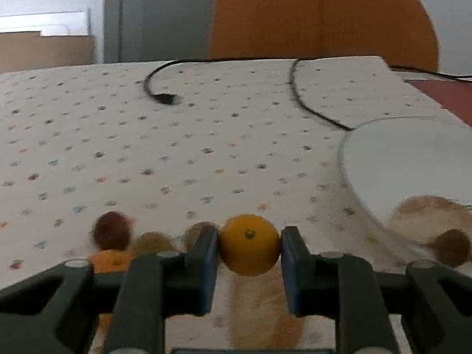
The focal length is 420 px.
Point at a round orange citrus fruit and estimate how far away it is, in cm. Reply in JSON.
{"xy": [249, 244], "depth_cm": 13.9}
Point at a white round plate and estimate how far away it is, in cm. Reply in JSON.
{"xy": [426, 155], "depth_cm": 34.8}
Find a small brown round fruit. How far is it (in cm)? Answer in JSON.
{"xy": [452, 246], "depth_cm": 24.0}
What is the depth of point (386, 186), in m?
0.310
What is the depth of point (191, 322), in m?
0.202
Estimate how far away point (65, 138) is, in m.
0.337
